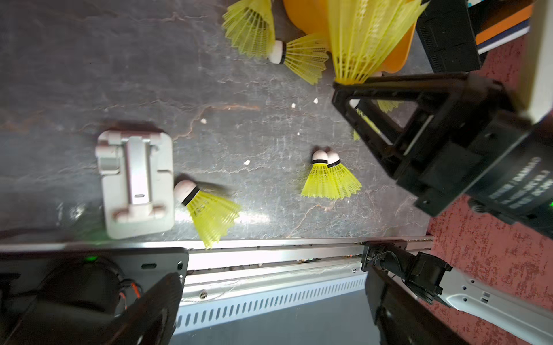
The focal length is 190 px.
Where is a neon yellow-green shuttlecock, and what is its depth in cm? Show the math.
Location: (319, 187)
Endpoints: (320, 197), (324, 151)
Apparent span = sqrt((324 - 320)**2 + (197 - 151)**2) = 46 px
Real span ~ 7.5 cm
Depth = focal length * real span / apparent span = 190 * 7.5 / 46 = 31.0 cm
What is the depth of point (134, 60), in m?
0.205
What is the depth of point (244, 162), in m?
0.286
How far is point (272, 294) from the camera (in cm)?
35.0
